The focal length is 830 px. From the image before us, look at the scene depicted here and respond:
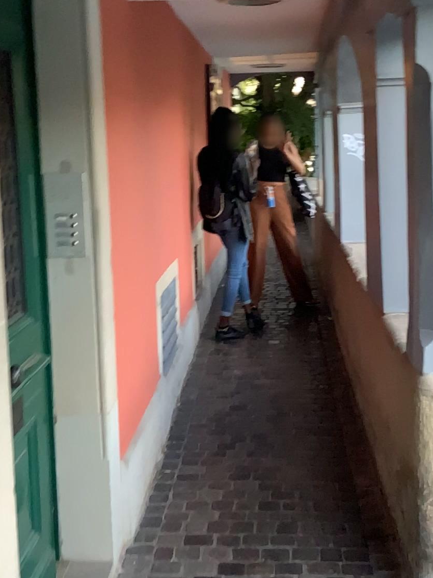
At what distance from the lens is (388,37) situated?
2953 millimetres

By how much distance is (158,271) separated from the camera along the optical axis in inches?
158

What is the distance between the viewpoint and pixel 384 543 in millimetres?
3044

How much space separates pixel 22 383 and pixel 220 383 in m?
2.53

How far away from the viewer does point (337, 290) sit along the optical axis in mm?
4082

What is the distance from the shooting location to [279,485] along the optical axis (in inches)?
141

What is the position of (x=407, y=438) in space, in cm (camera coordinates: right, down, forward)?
(59, 46, 259)

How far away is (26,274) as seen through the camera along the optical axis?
254 cm

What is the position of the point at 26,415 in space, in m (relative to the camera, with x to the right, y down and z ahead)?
(-0.60, 0.40, 2.66)

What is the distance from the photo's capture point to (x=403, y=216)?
2.48 m

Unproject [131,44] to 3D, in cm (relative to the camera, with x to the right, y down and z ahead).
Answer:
(-37, -105, 351)

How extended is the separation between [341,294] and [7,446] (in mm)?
2530

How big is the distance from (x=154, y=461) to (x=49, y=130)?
1.79 m

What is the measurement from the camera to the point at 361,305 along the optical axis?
3.89m

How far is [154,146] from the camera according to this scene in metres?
3.87
